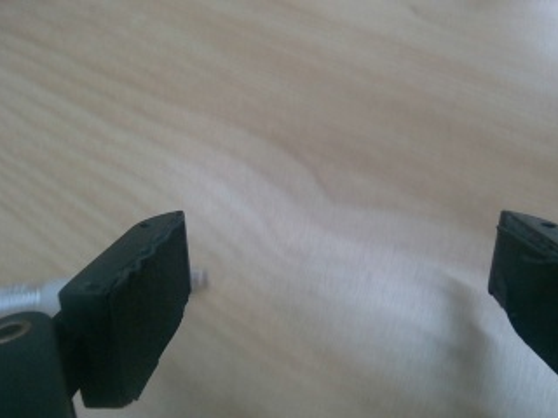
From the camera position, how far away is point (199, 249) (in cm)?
14.0

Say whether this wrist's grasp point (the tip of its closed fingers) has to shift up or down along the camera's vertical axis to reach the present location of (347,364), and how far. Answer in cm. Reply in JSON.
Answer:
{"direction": "down", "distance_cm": 3.9}

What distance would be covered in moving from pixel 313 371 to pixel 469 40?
0.504ft

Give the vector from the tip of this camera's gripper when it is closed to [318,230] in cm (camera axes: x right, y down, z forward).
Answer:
(-0.3, -0.1, 2.3)

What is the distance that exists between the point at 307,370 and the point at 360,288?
0.030 m

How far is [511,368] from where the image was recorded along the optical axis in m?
0.103

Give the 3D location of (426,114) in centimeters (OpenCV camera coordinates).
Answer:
(6.0, -3.8, 14.9)

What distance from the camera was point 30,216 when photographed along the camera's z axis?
16.1cm

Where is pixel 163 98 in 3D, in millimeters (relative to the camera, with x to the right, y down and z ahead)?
(-53, -51, 179)

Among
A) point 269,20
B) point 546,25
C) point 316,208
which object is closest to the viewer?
point 316,208

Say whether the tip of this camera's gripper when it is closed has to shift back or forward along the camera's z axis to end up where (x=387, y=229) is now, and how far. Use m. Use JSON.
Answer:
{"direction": "forward", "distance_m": 0.018}

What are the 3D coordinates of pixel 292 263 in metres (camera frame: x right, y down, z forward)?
(0.005, 0.019, 0.131)

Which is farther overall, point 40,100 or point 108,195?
point 40,100

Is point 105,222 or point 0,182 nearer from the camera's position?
point 105,222

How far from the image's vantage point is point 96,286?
2.59 inches

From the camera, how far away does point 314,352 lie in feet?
0.381

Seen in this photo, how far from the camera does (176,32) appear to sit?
7.89 inches

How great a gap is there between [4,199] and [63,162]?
28 mm

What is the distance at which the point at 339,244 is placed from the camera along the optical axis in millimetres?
130

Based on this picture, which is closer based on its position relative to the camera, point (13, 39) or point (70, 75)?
point (70, 75)

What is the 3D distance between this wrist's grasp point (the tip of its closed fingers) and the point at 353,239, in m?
0.021

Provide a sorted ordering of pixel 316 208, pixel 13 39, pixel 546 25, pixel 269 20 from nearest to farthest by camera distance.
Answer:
pixel 316 208 < pixel 546 25 < pixel 269 20 < pixel 13 39

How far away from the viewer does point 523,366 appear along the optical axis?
0.338 ft

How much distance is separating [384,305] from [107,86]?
0.540 ft

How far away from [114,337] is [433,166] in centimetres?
11.8

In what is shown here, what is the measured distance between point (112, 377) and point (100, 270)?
0.018m

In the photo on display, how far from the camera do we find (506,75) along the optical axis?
15.0 centimetres
